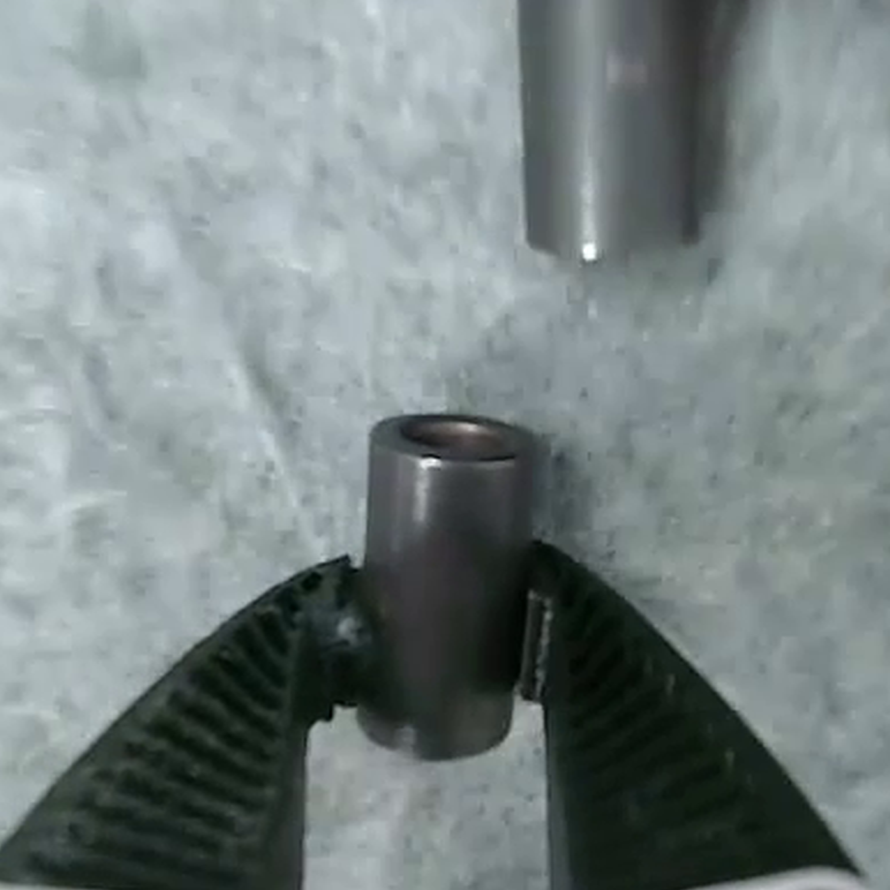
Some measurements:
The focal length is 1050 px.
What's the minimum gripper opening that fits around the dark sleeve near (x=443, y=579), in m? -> Approximately 0.019m.
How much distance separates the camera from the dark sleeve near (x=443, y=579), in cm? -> It's roughly 11.6cm from the lens.
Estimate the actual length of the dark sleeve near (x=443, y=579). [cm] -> It's about 4.0cm long.
